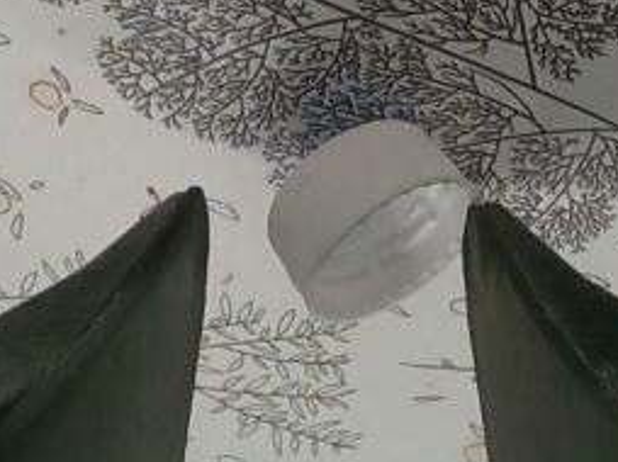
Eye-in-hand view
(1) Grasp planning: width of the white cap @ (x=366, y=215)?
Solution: 3.0cm.
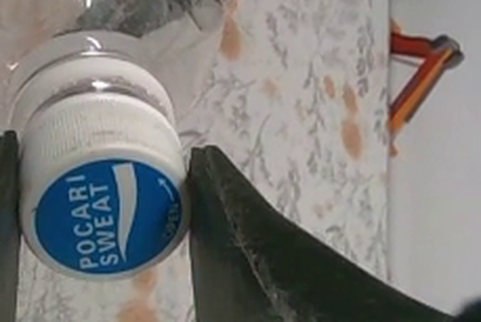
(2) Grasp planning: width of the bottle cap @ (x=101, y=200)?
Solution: 2.8cm.
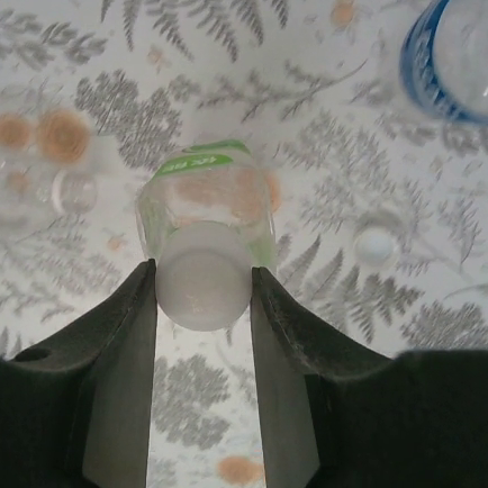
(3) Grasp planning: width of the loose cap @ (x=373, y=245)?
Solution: 3.0cm.
